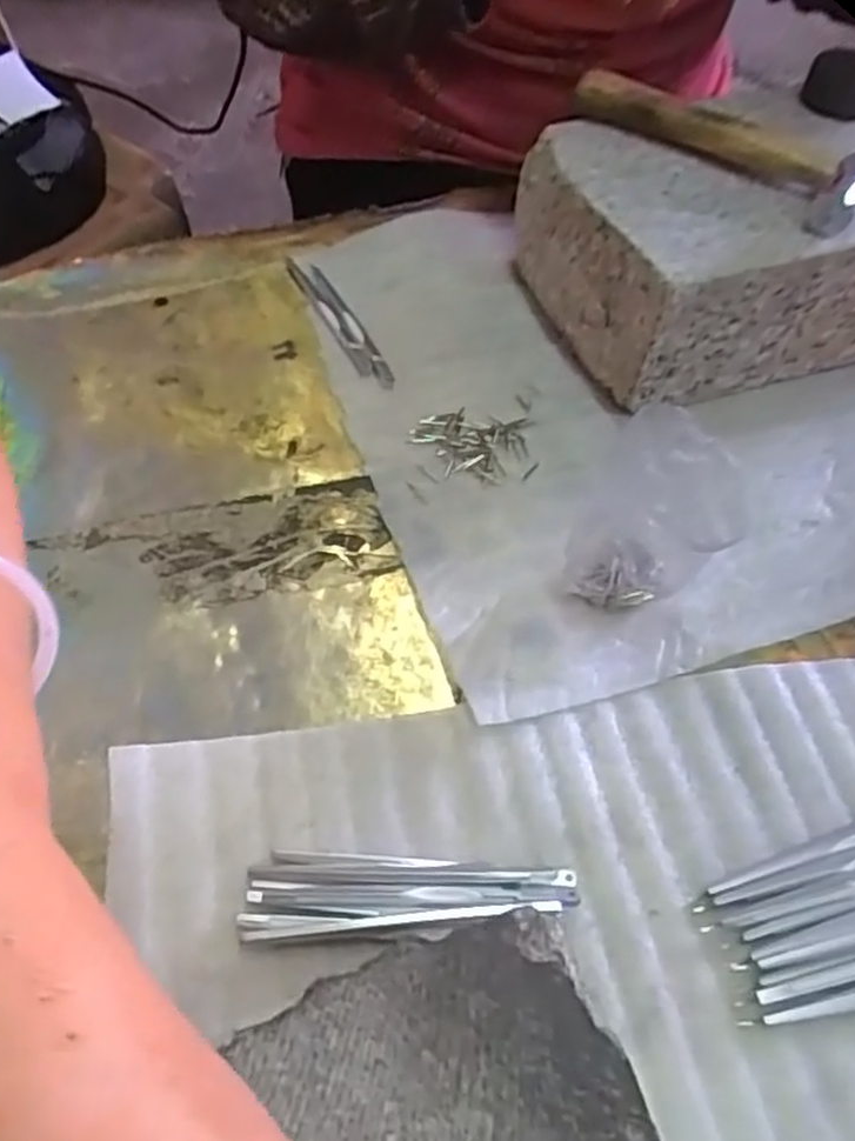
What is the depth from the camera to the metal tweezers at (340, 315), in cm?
44.5
